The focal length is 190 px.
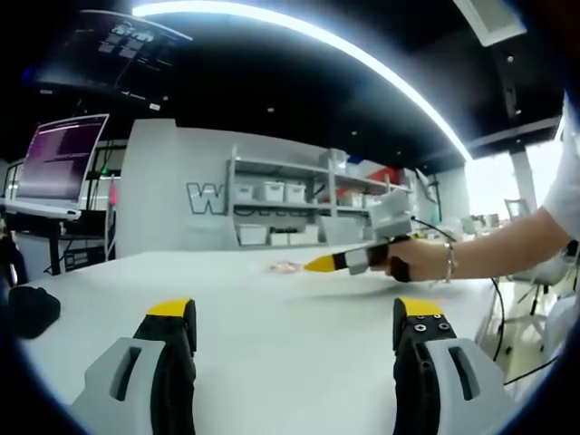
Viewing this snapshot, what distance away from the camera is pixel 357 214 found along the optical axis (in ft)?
11.848

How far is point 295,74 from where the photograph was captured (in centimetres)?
184.8

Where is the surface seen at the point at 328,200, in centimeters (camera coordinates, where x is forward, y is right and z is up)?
(331.9, 61.3, 32.5)

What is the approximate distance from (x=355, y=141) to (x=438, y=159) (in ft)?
8.441

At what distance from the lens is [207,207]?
103.05 inches

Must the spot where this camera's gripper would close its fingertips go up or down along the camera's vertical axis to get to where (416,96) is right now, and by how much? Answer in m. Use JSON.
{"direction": "up", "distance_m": 1.408}

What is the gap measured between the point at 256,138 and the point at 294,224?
1.624m

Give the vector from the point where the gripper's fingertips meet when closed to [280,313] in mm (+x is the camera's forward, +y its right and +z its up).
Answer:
(97, -14, -68)

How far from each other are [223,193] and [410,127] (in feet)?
11.485

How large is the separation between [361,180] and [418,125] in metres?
1.640

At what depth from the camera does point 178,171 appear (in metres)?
2.385

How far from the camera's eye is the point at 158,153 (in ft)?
7.185

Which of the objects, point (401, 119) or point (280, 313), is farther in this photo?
point (401, 119)

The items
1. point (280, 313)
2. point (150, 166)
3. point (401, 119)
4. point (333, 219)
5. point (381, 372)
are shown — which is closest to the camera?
point (381, 372)

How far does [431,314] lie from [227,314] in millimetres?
216

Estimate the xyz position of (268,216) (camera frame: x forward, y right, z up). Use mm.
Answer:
(3012, -391, 49)

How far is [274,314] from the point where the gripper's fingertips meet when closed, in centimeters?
11.7

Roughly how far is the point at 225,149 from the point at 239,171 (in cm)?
55.2

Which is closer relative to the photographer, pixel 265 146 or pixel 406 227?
pixel 406 227

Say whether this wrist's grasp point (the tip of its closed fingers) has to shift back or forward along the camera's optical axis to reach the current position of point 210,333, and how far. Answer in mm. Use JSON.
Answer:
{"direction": "forward", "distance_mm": 28}

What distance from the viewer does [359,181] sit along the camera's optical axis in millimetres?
3296

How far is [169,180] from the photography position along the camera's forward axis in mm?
2305

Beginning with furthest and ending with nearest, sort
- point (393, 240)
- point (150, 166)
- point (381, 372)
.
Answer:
1. point (150, 166)
2. point (393, 240)
3. point (381, 372)

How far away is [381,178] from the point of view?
4.361 metres

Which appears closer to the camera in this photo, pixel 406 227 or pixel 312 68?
pixel 406 227

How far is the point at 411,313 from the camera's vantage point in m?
0.078

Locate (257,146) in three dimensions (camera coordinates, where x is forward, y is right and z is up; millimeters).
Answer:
(3041, -602, 1230)
